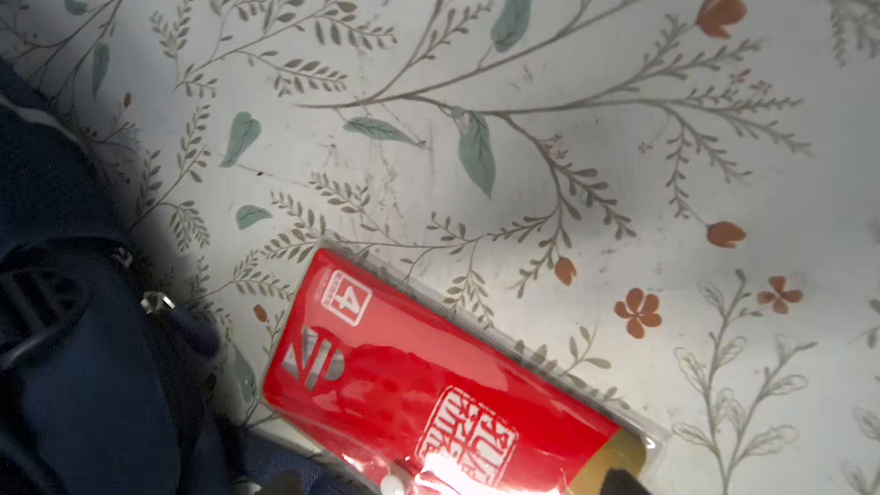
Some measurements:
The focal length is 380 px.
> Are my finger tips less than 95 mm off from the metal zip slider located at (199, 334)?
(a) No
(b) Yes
a
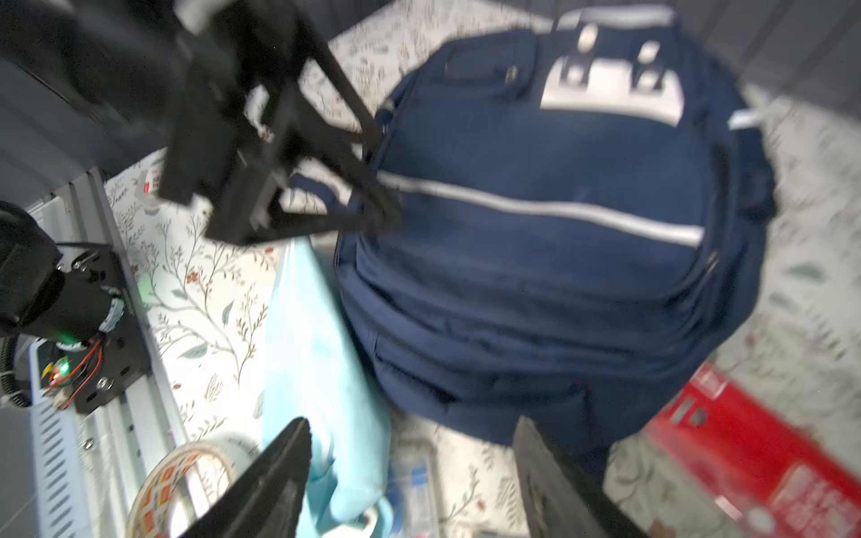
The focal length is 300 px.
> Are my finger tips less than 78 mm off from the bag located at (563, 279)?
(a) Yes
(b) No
b
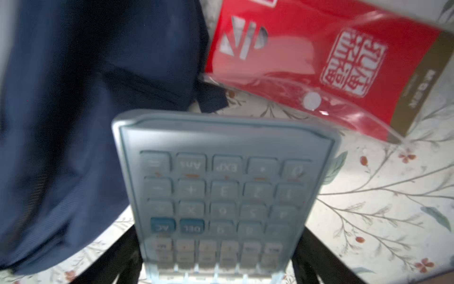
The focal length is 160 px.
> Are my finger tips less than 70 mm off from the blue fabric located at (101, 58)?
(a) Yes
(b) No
b
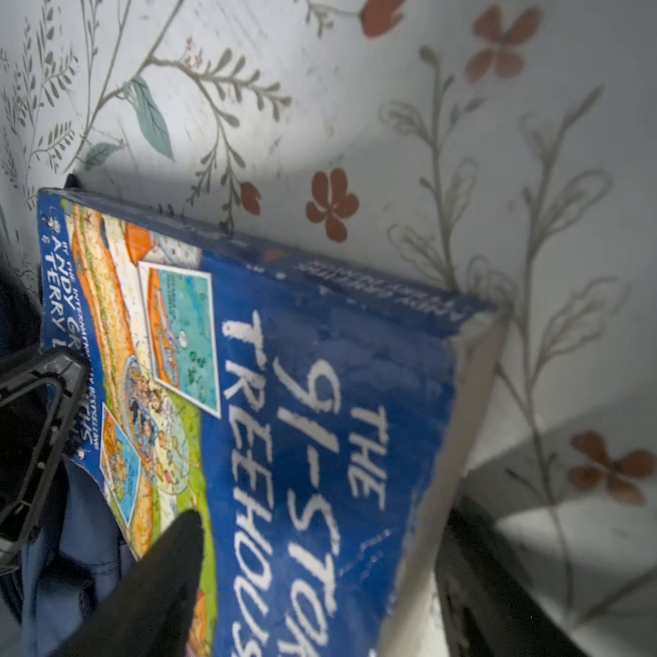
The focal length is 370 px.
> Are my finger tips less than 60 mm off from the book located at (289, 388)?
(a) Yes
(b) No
a
